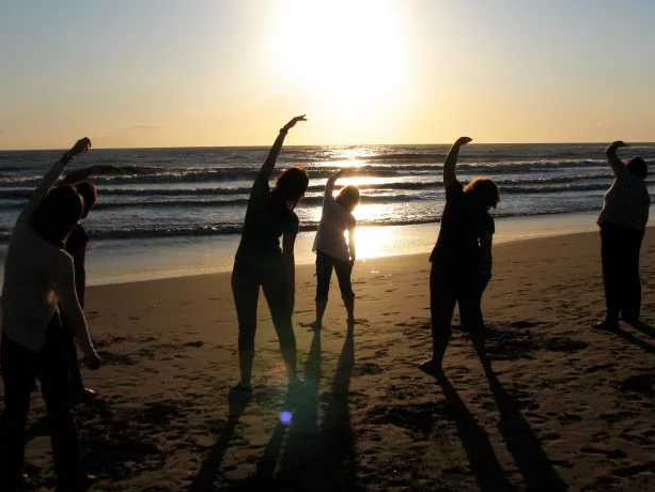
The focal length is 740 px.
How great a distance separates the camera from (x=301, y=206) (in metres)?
25.6

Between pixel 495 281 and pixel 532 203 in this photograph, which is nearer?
pixel 495 281

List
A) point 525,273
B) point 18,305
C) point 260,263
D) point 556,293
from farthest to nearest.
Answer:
point 525,273 → point 556,293 → point 260,263 → point 18,305

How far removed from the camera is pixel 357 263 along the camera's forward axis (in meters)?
12.4

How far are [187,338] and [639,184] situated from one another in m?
4.48

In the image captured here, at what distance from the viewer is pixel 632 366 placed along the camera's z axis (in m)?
5.71

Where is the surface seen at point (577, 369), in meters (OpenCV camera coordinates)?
(1.91, 0.94, 5.72)

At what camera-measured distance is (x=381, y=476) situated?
3.92 meters

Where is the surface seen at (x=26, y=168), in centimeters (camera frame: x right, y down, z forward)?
(-2128, -547, 5228)

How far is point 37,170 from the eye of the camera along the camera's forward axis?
5009 cm

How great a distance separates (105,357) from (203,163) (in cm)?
5699

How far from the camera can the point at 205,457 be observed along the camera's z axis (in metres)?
4.23

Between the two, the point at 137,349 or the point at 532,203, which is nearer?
the point at 137,349

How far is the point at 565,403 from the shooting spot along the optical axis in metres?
4.96

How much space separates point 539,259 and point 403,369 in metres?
6.96

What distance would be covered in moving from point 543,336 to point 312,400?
264 cm

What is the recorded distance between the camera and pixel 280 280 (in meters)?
5.01

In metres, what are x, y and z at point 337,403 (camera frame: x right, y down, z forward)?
(0.07, 1.08, 5.10)

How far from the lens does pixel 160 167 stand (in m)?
52.1

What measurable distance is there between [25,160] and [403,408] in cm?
6663

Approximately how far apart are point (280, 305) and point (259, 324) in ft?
8.98

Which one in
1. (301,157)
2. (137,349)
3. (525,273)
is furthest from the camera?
(301,157)

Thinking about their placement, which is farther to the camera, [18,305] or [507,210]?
[507,210]
